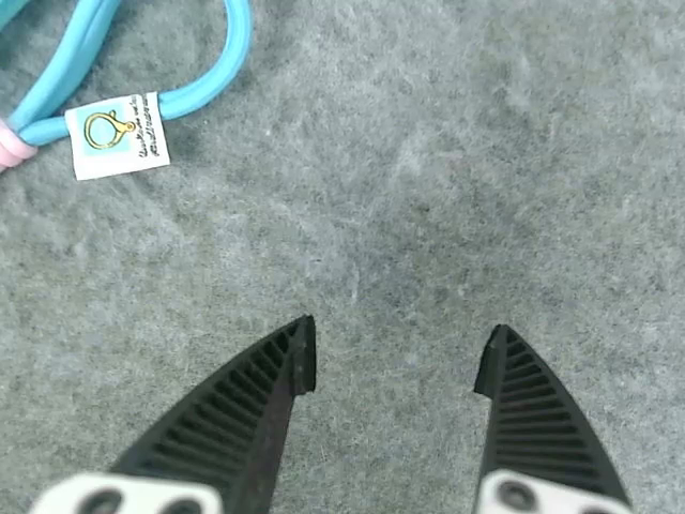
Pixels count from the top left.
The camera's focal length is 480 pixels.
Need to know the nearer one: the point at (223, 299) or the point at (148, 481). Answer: the point at (148, 481)
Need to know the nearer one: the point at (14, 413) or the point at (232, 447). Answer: the point at (232, 447)
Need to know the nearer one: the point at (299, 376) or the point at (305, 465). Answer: the point at (299, 376)
